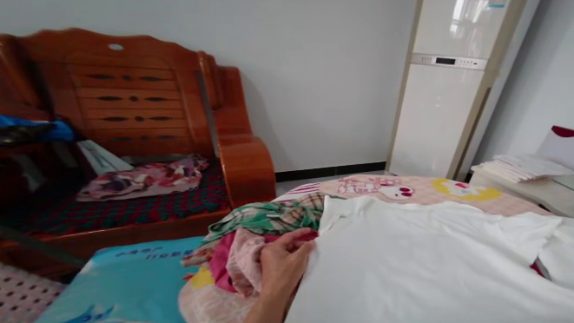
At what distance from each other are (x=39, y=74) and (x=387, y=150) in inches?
60.86

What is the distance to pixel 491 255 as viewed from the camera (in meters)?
0.440

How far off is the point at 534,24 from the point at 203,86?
1.523 meters

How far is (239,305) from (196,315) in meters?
0.060

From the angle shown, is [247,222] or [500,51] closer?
[247,222]

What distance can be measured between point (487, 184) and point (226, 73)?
1.332 m

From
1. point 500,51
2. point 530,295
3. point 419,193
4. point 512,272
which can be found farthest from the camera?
point 500,51

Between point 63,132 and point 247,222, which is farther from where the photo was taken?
point 63,132

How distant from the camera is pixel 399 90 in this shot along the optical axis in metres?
1.511

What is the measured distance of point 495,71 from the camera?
3.534 ft

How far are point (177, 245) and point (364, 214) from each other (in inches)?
17.70

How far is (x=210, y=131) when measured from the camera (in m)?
1.401

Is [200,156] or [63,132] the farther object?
[200,156]

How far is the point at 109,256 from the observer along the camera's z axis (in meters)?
0.756

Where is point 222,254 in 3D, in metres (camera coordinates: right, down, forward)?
(-0.102, 0.211, 0.511)

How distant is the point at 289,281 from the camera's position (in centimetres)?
39.6

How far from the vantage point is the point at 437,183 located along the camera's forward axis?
79.2cm

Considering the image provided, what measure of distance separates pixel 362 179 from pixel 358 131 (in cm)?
106.0

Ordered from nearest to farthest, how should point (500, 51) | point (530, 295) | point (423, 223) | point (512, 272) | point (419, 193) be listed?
point (530, 295) → point (512, 272) → point (423, 223) → point (419, 193) → point (500, 51)

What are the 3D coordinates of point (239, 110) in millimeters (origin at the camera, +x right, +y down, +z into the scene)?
(-196, -313, 1459)

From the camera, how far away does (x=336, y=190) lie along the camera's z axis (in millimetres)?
803

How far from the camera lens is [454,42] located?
1.458m

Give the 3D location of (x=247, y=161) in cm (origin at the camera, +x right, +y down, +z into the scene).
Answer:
(-11.7, 0.4, 101.8)
